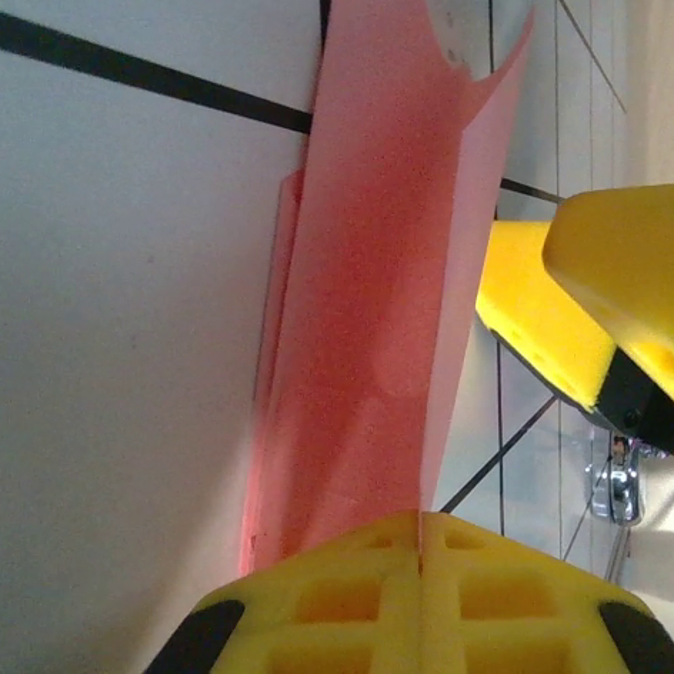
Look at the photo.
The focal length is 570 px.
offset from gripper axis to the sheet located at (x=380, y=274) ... 7 millimeters left, then 29 millimeters up
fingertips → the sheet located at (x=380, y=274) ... 57 millimeters
